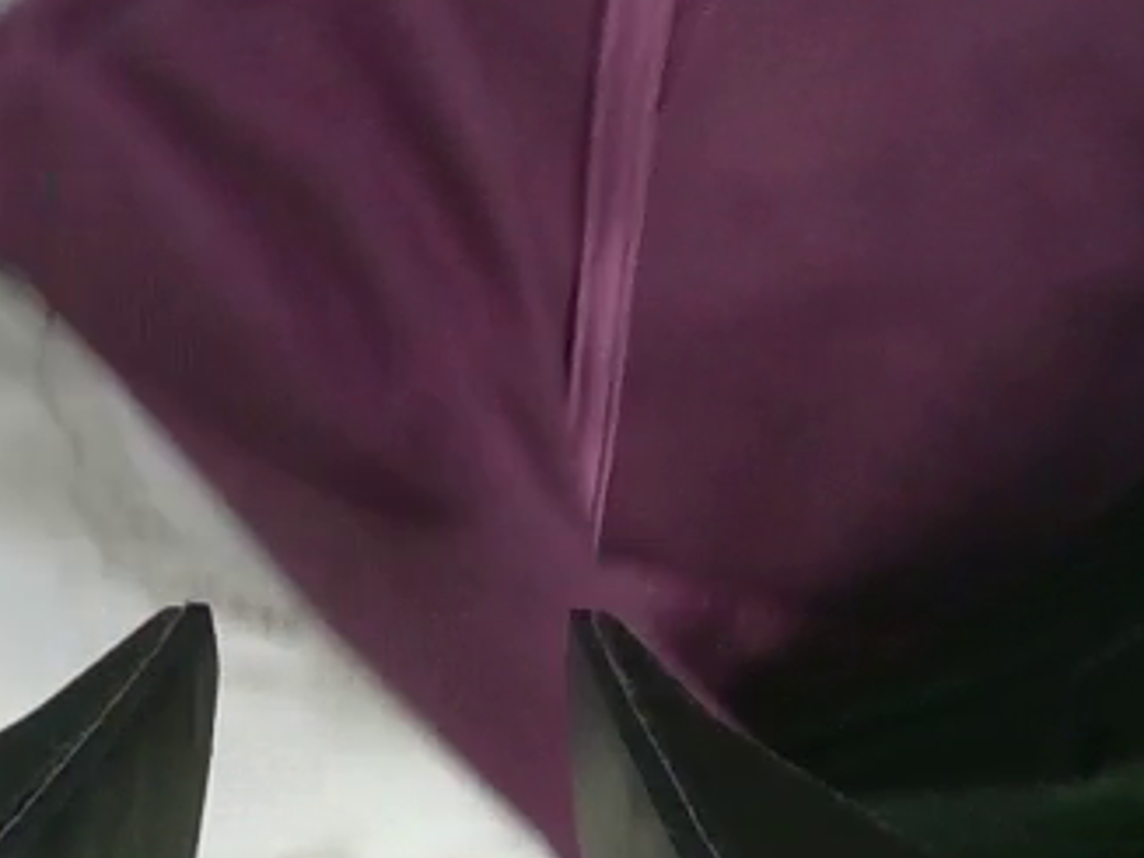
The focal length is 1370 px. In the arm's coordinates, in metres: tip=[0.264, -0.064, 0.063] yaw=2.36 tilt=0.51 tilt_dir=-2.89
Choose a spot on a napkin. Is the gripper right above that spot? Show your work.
Napkin: pixel (963, 208)
Spot straight below the gripper: (306, 462)
Error right in the image: about 0.100 m
Error up in the image: about 0.029 m
Image right, in the arm's axes = (cos(yaw), sin(yaw)) = (cos(2.36), sin(2.36)) = (-0.710, 0.704)
Image up, in the arm's axes = (-sin(yaw), cos(yaw)) = (-0.704, -0.710)
Move = error right * image right + error up * image up = 0.100 * (-0.710, 0.704) + 0.029 * (-0.704, -0.710) = (-0.091, 0.050) m
Target = tip + move = (0.264, -0.064) + (-0.091, 0.050) = (0.173, -0.014) m
Distance to move = sqrt((-0.091)^2 + 0.050^2) = 0.104 m
Lined up (within 0.02 m)? 0.104 >= 0.02, so no
